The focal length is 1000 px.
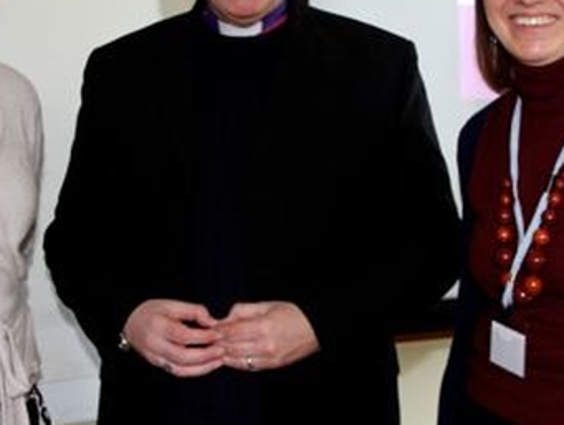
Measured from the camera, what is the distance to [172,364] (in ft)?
4.64

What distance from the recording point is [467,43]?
2192 mm

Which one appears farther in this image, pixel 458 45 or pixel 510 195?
pixel 458 45

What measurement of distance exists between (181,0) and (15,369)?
121cm

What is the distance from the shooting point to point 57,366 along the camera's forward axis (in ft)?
6.57

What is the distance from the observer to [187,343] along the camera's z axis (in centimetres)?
140

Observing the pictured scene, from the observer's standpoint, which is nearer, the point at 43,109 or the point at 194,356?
the point at 194,356

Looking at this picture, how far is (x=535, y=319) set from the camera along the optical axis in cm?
140

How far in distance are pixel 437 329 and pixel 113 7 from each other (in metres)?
1.09

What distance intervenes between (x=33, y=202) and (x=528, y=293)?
722 mm

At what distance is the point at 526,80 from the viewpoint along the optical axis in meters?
1.42

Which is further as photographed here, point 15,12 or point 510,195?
point 15,12

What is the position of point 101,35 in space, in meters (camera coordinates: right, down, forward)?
(-0.36, -0.36, 1.99)

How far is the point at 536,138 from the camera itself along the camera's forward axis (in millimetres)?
1425

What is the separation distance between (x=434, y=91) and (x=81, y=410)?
39.6 inches

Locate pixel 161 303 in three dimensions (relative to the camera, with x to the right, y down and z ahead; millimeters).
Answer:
(-172, 130, 1429)

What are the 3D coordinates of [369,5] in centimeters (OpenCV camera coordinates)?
(18, -43, 210)

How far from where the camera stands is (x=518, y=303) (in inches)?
55.4

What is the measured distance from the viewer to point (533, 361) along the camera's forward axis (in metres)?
1.39

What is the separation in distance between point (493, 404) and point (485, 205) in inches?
11.3

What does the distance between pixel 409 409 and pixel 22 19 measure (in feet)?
4.62
